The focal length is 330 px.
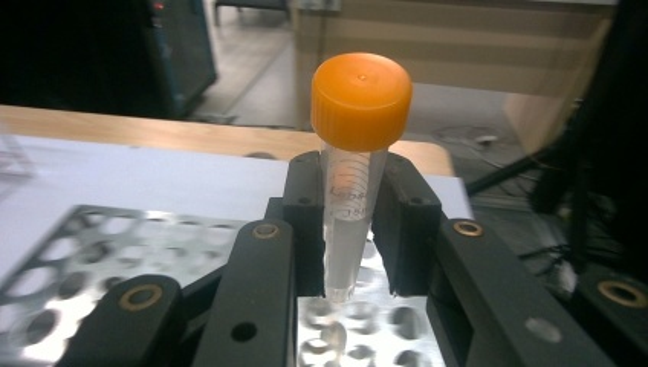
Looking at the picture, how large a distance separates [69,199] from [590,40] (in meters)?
1.618

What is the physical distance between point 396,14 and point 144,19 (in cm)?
98.6

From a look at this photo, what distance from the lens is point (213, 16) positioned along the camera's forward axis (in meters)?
3.345

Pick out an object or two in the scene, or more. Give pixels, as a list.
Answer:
- orange-capped tube (355, 153)

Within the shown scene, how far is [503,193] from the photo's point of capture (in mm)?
1425

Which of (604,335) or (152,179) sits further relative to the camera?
(152,179)

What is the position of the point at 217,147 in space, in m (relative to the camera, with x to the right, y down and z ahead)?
(-0.144, -0.051, 0.455)

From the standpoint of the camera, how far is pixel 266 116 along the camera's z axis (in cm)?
185.8

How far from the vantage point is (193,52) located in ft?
5.679

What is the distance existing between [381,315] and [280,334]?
0.138m

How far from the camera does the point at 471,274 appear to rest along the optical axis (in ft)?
0.198

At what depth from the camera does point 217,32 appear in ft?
9.948

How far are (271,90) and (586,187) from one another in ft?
5.588

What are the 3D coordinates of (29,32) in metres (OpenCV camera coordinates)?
(-1.039, -0.538, 1.170)

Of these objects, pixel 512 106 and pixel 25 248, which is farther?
pixel 512 106

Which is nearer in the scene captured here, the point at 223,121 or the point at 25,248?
the point at 25,248

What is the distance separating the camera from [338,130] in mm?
62

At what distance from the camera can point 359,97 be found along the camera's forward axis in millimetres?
61
